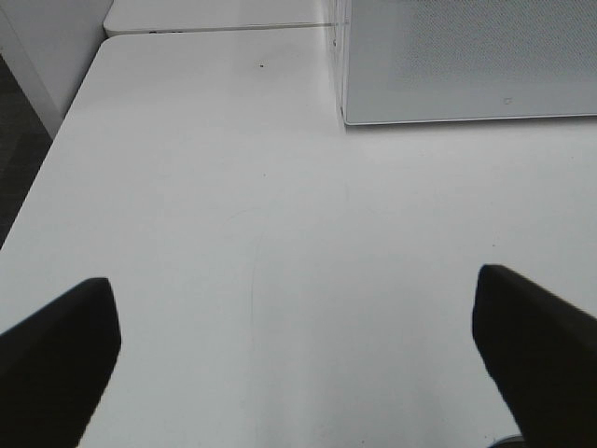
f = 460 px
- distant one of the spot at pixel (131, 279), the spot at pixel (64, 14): spot at pixel (64, 14)
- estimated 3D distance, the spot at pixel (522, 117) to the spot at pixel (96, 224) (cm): 48.3
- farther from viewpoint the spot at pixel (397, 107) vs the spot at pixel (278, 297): spot at pixel (397, 107)
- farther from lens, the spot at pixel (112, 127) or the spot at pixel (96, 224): spot at pixel (112, 127)
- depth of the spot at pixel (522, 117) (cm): 53.4
